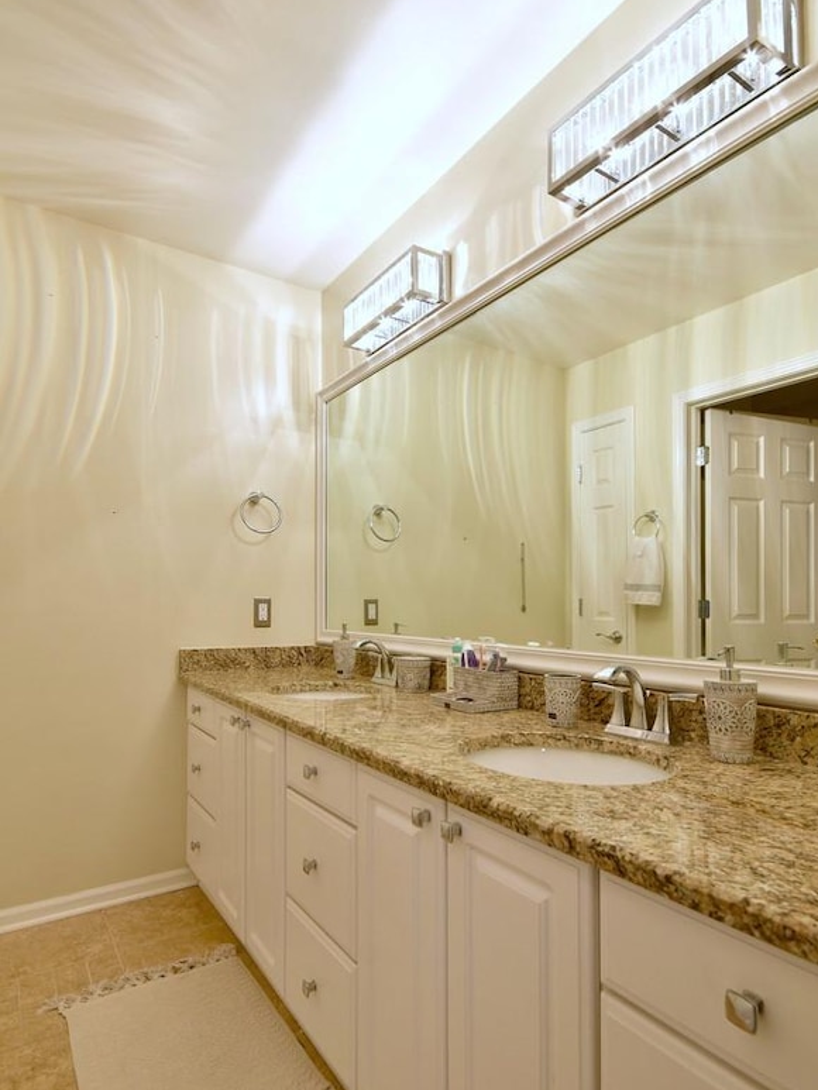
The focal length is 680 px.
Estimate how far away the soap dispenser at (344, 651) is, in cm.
248.0
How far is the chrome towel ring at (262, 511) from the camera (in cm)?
275.3
